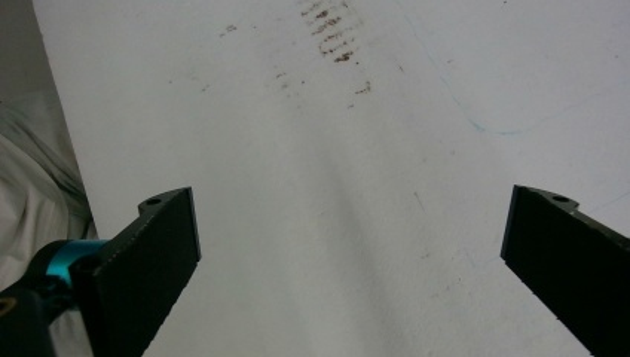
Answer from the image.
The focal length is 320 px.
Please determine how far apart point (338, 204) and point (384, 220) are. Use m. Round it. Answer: 0.04 m.
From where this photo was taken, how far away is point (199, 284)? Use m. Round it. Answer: 0.24 m.
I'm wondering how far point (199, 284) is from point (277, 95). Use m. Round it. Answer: 0.16 m.
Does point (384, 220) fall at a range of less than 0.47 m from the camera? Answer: Yep.
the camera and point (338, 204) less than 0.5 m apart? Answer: Yep.
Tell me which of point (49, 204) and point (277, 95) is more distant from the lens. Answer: Point (49, 204).
